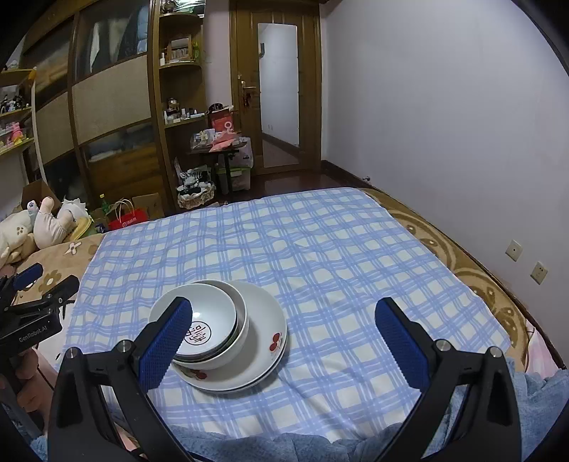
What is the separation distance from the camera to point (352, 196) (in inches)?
26.17

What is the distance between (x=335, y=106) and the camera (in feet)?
6.158

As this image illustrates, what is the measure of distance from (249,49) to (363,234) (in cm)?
205.7

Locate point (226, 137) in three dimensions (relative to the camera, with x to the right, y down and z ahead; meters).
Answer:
(-0.361, -0.619, 1.249)

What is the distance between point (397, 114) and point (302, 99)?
1.058 m

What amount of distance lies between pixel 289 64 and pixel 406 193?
5.426 feet

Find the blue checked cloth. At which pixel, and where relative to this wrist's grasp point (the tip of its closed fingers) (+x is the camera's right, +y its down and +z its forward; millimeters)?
[302, 256], offset (37, 5, 312)

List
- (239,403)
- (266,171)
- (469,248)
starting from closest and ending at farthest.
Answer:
(239,403) → (469,248) → (266,171)

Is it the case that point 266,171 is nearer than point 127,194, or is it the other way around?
point 127,194

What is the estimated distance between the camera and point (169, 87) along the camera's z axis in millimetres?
1178

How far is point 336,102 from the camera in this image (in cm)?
184.9

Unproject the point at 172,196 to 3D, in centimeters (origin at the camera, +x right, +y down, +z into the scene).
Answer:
(-81.1, -28.5, 143.4)

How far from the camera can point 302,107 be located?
1.957 meters

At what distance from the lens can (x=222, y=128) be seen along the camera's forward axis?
1675 millimetres

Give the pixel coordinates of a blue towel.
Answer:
[526, 419]

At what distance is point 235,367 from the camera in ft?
0.831

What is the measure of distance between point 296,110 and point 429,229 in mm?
1977

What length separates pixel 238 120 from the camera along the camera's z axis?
183.3 centimetres

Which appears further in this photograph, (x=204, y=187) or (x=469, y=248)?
(x=204, y=187)
